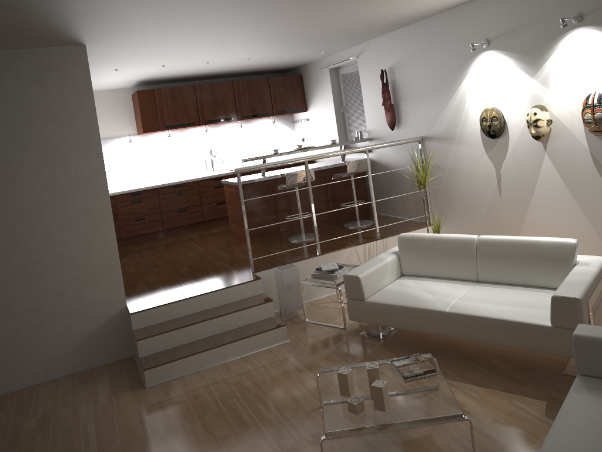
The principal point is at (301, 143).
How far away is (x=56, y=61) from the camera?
14.6 feet

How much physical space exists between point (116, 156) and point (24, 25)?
15.2 feet

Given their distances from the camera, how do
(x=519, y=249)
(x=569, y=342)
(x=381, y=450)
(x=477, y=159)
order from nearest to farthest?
(x=381, y=450) < (x=569, y=342) < (x=519, y=249) < (x=477, y=159)

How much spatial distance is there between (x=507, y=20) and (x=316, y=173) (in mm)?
3142

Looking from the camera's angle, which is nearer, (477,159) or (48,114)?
(48,114)

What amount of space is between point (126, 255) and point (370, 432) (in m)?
4.93

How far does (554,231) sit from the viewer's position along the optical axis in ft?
15.0

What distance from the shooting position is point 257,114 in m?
8.35

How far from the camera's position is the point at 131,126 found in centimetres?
815

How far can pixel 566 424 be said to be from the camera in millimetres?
2242

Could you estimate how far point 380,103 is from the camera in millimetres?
6741

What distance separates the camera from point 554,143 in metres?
4.44

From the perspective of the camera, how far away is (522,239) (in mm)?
3951

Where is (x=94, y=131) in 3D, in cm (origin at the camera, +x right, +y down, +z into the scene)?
(-183, -11, 456)

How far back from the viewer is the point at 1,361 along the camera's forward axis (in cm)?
421

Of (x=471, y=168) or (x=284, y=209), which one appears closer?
(x=471, y=168)

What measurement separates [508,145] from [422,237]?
4.21 feet

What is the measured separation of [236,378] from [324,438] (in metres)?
1.43

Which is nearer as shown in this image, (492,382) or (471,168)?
(492,382)

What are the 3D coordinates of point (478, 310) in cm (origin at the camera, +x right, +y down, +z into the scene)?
(124, 116, 358)

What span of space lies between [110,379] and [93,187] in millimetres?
1599

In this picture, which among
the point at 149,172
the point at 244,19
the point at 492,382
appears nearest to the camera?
the point at 492,382

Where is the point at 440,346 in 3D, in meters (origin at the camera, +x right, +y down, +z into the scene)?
(1.07, 1.56, 3.96)
